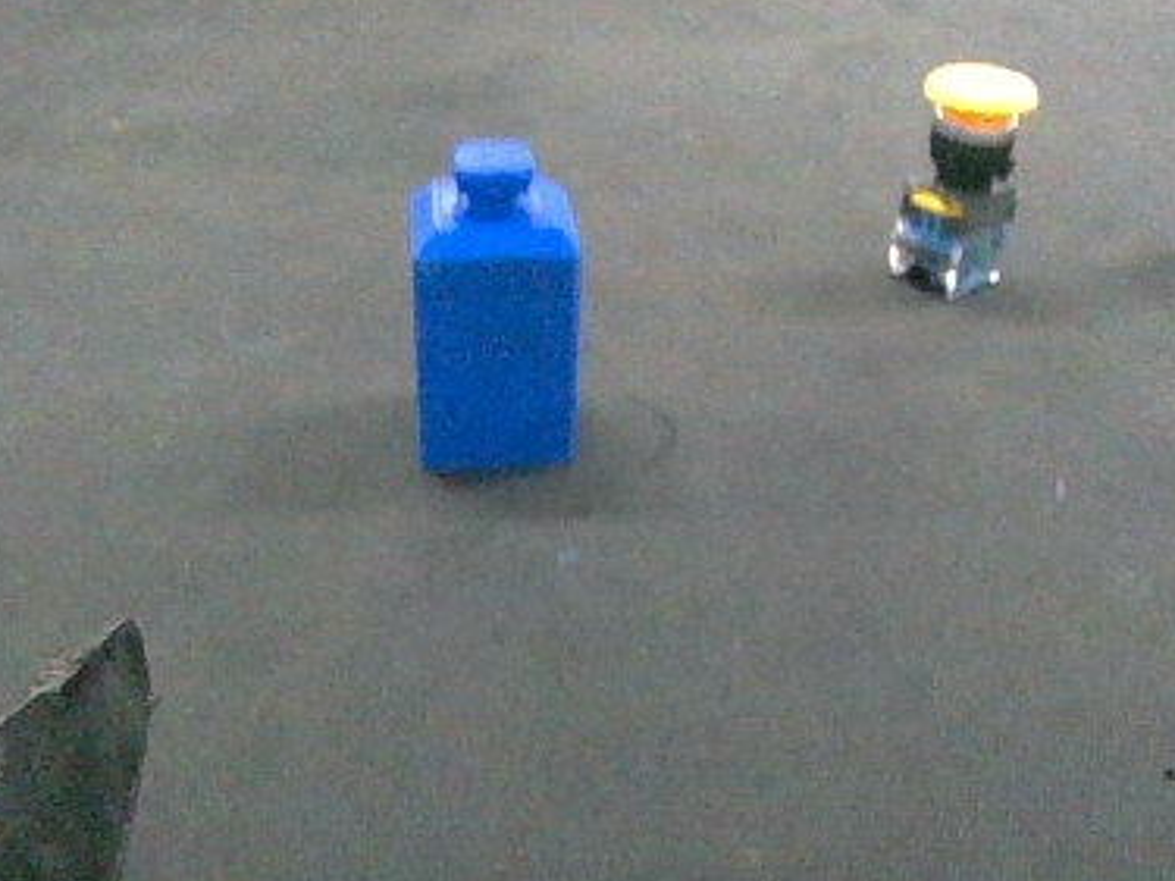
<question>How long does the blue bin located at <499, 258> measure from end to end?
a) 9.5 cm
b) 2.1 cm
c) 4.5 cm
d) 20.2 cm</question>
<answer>a</answer>
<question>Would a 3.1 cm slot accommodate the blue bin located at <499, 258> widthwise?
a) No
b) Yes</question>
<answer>a</answer>
